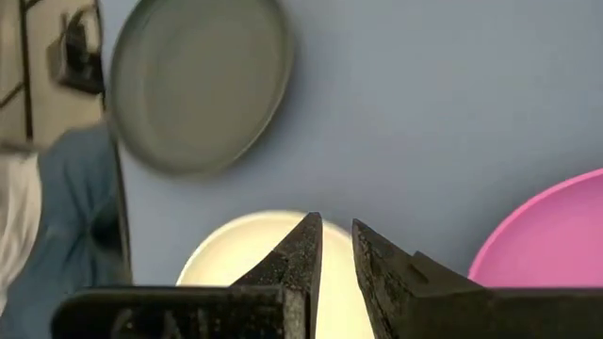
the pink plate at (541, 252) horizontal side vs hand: Right
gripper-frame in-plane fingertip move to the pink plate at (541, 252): Right 0.13 m / down 0.06 m
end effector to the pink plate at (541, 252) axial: 0.06 m
